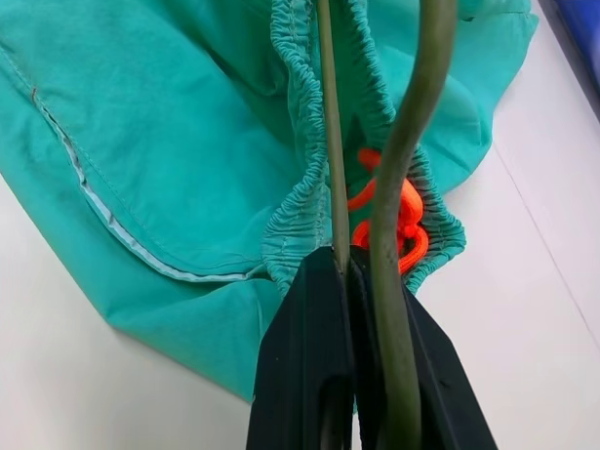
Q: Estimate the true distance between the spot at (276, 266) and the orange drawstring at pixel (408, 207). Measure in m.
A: About 0.048 meters, straight-line.
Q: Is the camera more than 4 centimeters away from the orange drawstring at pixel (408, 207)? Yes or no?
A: yes
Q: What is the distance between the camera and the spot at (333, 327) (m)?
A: It's 0.065 meters away.
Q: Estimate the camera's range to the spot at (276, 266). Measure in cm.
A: It's about 12.8 centimeters away.
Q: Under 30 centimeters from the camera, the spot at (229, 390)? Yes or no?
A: yes
